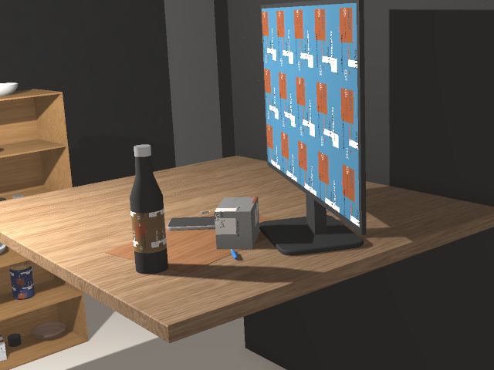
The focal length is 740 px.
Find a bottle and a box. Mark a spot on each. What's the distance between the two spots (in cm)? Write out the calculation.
Bottle: at (147, 216), depth ≈ 131.0 cm
Box: at (237, 223), depth ≈ 143.8 cm
Difference in the image plane ≈ 15.9 cm
Depth difference = 143.8 - 131.0 = 12.8 cm
Straight-line distance = sqrt(difference in the image plane^2 + depth difference^2) = sqrt(15.9^2 + 12.8^2) = 20.4 cm
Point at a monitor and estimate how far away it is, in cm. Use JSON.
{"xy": [316, 119], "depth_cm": 137.1}
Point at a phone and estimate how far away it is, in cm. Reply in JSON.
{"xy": [191, 223], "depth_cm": 161.2}
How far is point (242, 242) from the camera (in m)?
1.446
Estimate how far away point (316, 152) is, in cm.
139.5
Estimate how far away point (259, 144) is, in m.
2.301
